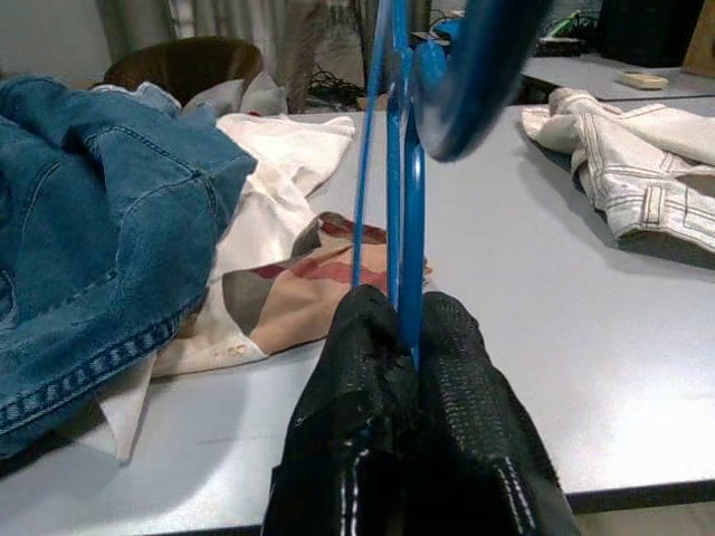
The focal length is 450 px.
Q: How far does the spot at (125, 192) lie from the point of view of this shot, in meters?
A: Approximately 0.225 meters.
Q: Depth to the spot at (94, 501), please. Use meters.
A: Approximately 0.181 meters.
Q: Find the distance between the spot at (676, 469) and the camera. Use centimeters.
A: Approximately 19.3 centimeters.
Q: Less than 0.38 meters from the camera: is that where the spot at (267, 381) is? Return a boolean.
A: True
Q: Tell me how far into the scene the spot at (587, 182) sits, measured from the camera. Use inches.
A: Approximately 16.7 inches.
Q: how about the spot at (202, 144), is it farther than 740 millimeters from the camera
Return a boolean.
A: False
